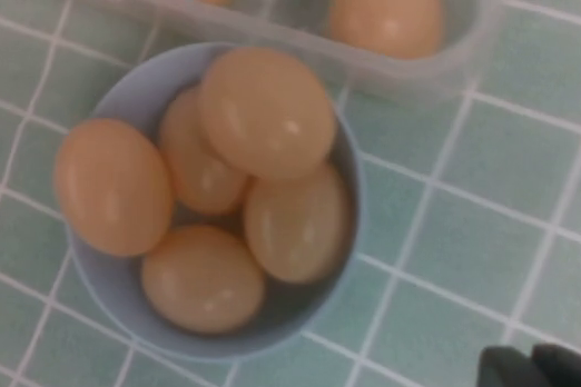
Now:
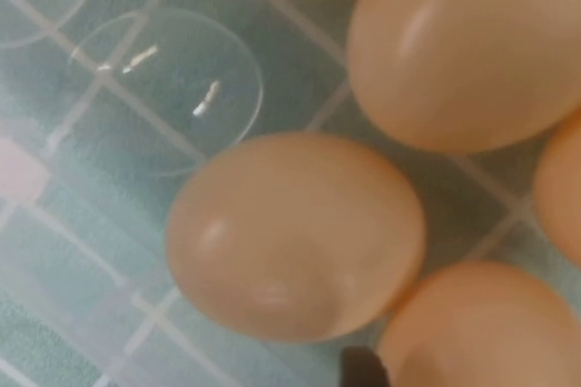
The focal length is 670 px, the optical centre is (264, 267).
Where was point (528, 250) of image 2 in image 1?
out of view
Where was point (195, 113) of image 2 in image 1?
out of view
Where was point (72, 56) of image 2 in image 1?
out of view
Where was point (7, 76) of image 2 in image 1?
out of view
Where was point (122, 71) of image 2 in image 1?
out of view
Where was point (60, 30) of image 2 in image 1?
out of view
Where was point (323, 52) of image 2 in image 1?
out of view
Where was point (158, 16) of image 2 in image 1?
out of view
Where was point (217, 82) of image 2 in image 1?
out of view
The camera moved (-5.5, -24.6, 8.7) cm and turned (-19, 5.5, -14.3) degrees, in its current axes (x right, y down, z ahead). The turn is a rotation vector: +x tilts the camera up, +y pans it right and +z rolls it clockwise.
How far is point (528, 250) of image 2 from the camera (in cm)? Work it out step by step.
In image 1: out of view, so can't triangulate
Depth ≈ 15.2 cm
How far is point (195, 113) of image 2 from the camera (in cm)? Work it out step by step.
In image 1: out of view, so can't triangulate
Depth ≈ 15.9 cm
